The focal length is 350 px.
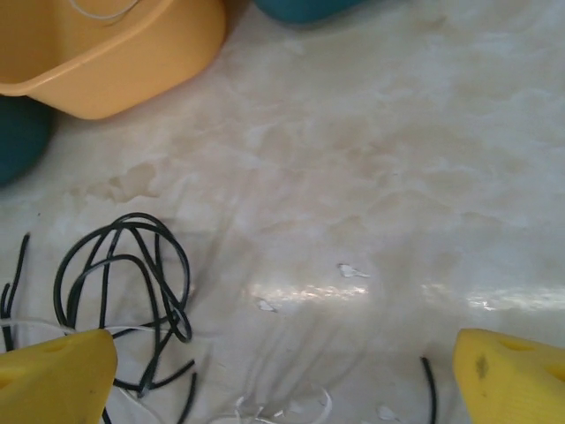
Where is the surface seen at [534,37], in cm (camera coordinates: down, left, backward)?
(-9.6, -13.6, -18.5)

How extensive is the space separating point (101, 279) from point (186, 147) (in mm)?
108

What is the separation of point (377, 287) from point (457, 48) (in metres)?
0.143

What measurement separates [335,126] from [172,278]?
0.454 feet

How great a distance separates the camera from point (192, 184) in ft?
0.754

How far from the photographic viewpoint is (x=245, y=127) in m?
0.226

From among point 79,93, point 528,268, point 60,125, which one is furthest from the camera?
point 60,125

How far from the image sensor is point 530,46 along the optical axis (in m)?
0.185

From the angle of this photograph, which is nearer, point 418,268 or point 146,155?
point 418,268

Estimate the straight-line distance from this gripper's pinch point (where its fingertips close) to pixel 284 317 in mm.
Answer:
104

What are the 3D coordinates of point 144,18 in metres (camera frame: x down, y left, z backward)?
(-0.103, 0.072, -0.180)

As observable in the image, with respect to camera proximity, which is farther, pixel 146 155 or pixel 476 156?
pixel 146 155

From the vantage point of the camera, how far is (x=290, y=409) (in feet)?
0.606

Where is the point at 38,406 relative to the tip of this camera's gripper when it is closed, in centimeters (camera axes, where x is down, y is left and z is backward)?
(0.1, 4.7, 2.8)

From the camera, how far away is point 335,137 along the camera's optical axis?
0.207 meters

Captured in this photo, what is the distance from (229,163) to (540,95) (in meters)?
0.177

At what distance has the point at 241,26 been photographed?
24.3 cm

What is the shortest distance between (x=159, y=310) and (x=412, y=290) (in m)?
0.152

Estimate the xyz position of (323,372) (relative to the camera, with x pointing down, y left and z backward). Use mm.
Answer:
(83, -22, -184)

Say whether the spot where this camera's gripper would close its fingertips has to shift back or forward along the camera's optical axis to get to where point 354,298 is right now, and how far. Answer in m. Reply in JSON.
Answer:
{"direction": "forward", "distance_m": 0.093}

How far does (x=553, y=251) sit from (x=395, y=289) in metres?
0.075

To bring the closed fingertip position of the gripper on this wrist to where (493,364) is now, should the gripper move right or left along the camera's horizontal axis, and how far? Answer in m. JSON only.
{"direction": "right", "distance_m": 0.047}

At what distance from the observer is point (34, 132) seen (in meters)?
0.255

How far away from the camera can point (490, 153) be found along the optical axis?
181 mm

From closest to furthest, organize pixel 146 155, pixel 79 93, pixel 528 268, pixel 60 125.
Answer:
pixel 528 268 < pixel 79 93 < pixel 146 155 < pixel 60 125

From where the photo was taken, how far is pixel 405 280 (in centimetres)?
18.1
